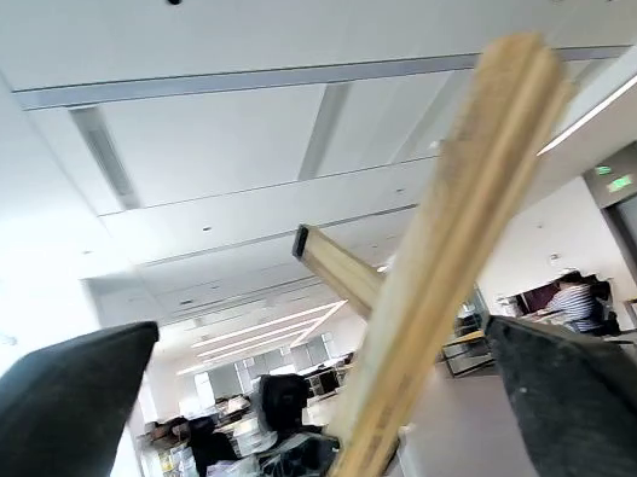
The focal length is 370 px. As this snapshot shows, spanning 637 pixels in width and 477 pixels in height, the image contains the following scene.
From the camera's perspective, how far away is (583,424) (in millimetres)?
56

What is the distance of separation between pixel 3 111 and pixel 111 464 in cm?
210.3

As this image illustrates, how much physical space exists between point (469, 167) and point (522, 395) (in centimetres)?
8.9

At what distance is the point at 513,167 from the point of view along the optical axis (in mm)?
135

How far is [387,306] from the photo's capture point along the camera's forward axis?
16.2 centimetres

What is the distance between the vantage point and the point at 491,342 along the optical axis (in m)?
0.087

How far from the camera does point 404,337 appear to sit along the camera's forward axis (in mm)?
154

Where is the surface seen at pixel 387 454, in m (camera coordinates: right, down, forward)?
(0.036, 0.111, 0.175)

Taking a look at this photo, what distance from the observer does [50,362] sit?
0.219 feet

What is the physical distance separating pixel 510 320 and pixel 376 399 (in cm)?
10.0

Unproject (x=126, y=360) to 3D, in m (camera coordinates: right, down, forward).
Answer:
(-0.042, 0.027, 0.079)

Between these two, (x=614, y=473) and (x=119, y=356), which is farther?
(x=119, y=356)

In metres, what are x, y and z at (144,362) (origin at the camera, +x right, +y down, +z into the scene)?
(-0.042, 0.030, 0.088)

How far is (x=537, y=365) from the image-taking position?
6.9 cm

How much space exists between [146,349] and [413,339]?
0.108 m

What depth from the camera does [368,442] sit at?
17.1 cm

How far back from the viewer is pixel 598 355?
6.1 centimetres
